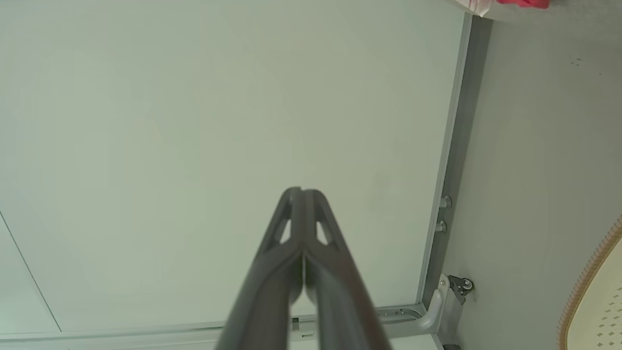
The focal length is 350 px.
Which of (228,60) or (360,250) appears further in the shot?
(360,250)

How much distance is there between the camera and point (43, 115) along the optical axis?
2.530ft

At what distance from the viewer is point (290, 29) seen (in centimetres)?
75.5

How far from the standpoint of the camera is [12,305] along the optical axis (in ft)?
3.294

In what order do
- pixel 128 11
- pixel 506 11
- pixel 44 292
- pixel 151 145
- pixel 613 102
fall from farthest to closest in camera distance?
1. pixel 44 292
2. pixel 151 145
3. pixel 128 11
4. pixel 613 102
5. pixel 506 11

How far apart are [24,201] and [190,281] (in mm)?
489

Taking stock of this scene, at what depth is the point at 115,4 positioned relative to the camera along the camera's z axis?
692 millimetres

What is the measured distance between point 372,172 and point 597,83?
49.5cm

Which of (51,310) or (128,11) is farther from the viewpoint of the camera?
(51,310)

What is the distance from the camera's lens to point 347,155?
0.910m

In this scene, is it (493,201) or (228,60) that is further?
(493,201)

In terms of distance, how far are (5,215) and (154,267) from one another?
40.9 cm

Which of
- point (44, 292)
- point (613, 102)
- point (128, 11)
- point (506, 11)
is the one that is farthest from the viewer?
point (44, 292)

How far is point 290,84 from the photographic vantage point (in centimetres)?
81.0

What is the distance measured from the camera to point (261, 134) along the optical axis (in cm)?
85.6

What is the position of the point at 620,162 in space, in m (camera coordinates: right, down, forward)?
(0.461, -0.019, 0.535)

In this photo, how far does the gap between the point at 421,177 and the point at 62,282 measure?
1.072 m

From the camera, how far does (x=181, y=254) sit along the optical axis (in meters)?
0.988

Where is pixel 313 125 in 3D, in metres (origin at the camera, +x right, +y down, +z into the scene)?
(0.007, -0.120, 0.863)

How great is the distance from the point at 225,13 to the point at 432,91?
1.665ft

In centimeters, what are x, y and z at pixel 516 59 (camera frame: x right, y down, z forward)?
(42.4, -23.9, 74.1)

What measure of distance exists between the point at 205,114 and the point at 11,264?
73.3 centimetres

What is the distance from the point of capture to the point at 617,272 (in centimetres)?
41.1
